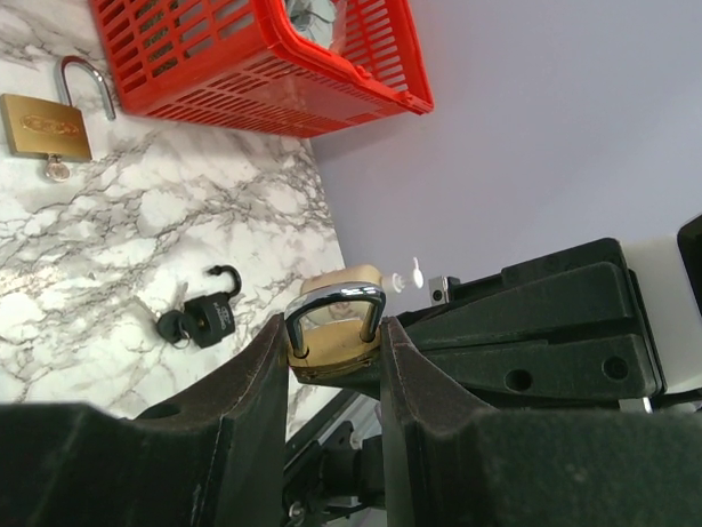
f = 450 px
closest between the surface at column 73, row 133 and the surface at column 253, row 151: The surface at column 73, row 133.
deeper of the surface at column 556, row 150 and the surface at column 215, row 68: The surface at column 556, row 150.
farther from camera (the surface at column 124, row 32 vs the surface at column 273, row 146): The surface at column 273, row 146.
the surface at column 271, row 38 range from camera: 35.8 cm.
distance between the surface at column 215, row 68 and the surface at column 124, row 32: 12.6 cm.
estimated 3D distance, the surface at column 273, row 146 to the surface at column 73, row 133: 34.9 cm.
